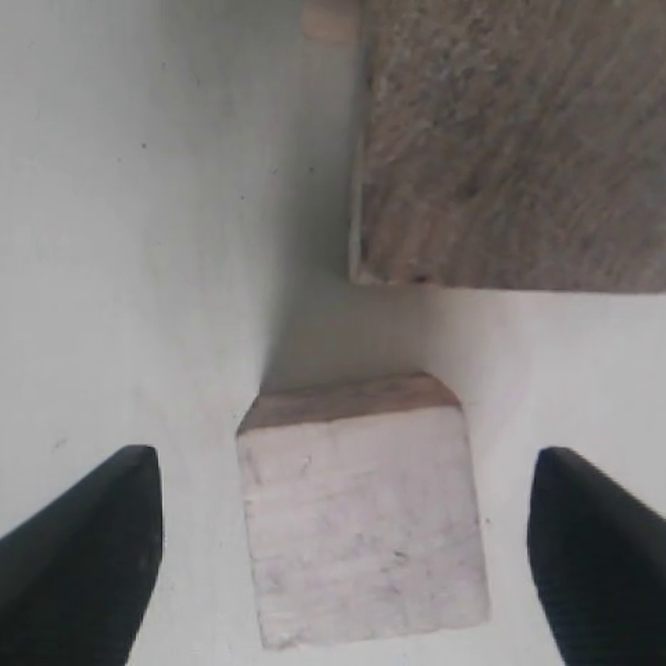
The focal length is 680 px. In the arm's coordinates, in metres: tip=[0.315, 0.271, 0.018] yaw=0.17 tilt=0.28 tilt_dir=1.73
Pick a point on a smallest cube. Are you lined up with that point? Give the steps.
Smallest cube: at (362, 508)
Where the gripper would land: (341, 491)
Gap right in the image ≈ 0.002 m
Gap up in the image ≈ 0.003 m
Image right, in the arm's axes = (cos(yaw), sin(yaw)) = (cos(0.17), sin(0.17)) = (0.986, 0.169)
Image up, in the arm's axes = (-sin(yaw), cos(yaw)) = (-0.169, 0.986)
Move = gap right * image right + gap up * image up = 0.002 * (0.986, 0.169) + 0.003 * (-0.169, 0.986) = (0.001, 0.003) m
New position = tip + move = (0.315, 0.271) + (0.001, 0.003) = (0.316, 0.274) m
Distance to move = sqrt(0.001^2 + 0.003^2) = 0.003 m
Lined up (within 0.02 m)? 0.003 < 0.02, so yes
